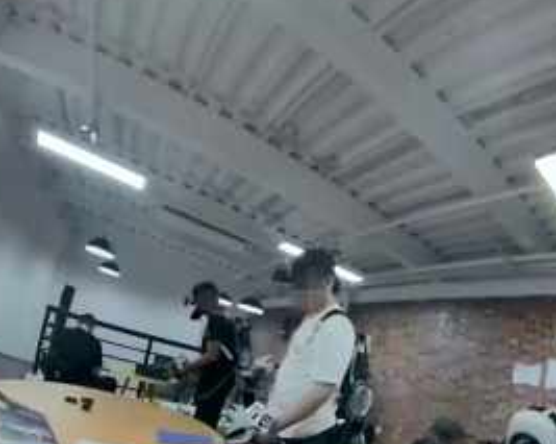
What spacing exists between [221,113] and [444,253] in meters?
2.882

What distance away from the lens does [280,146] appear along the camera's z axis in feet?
9.786

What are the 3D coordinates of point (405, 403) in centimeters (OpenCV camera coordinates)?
(140.4, 212.7, 309.6)

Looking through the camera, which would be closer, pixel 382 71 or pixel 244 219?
pixel 382 71

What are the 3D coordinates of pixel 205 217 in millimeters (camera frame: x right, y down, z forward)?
(-950, -68, 4452)

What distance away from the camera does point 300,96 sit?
2.365 m

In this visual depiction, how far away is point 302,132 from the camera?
2707mm

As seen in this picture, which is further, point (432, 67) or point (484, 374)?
point (484, 374)

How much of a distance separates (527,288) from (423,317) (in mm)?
1411

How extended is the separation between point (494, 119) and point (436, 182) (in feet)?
2.852

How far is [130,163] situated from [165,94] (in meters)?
1.675

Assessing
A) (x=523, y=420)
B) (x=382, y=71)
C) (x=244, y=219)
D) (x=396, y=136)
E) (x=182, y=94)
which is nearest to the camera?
(x=523, y=420)

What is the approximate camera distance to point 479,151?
194.6 cm

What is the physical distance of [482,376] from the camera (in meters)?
2.416

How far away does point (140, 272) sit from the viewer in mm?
4844

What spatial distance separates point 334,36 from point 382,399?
3.807 metres

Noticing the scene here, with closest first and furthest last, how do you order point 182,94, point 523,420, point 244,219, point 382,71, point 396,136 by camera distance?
point 523,420 < point 382,71 < point 396,136 < point 182,94 < point 244,219

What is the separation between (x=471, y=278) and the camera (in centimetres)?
309.1

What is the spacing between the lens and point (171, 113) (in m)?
2.697

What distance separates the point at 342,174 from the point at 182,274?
3.117 meters

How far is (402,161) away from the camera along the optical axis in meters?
2.519

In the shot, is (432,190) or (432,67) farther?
(432,190)

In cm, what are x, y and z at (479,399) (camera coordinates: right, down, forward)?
(191.2, 169.7, 229.9)
